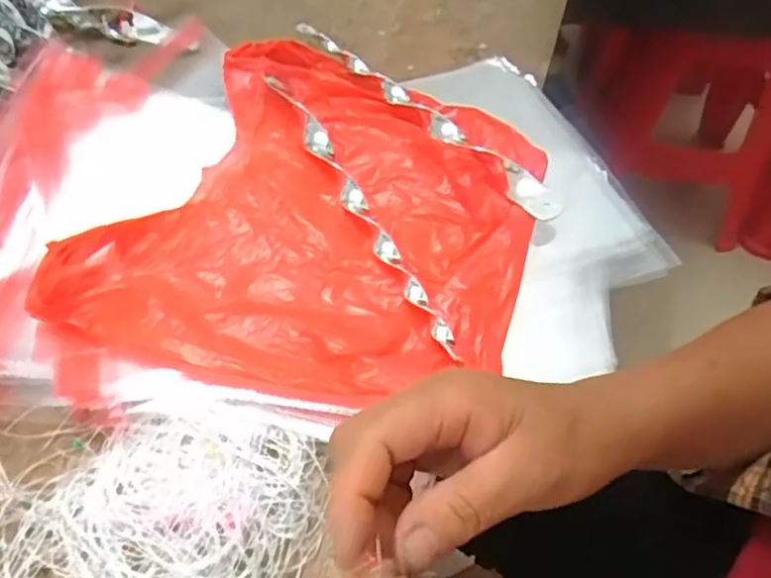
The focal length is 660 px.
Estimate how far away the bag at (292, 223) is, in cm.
44.6
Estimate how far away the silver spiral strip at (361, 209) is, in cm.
46.6
